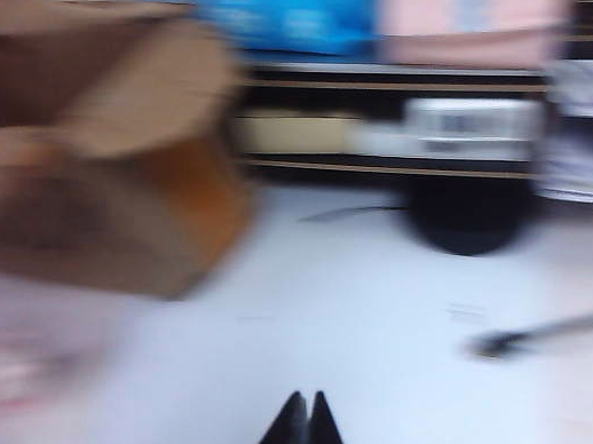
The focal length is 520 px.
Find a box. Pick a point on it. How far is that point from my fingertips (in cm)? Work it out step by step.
Where the fingertips would meet: pixel (311, 398), depth ≈ 9.6 cm
Box: pixel (118, 192), depth ≈ 27.5 cm
Ahead = object depth - fingertip depth = 27.5 - 9.6 = 17.9 cm
Right of the fingertips ≈ -11.8 cm
Down from the fingertips ≈ -3.9 cm
Distance = sqrt(ahead^2 + right^2 + down^2) = sqrt(17.9^2 + (-11.8)^2 + (-3.9)^2) = 21.8 cm
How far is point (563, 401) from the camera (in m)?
0.266
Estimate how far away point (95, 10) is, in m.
0.334
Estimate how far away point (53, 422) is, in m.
0.268
